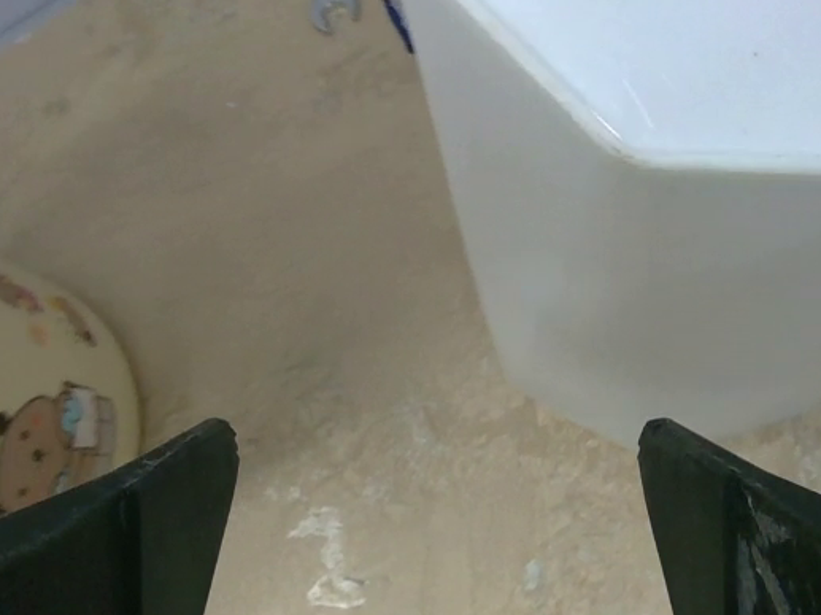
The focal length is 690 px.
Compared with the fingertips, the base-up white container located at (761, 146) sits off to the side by 5.2 centimeters right.
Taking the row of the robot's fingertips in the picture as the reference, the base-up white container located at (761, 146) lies above it.
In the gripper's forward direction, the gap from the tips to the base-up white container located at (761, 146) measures 1.3 centimeters.
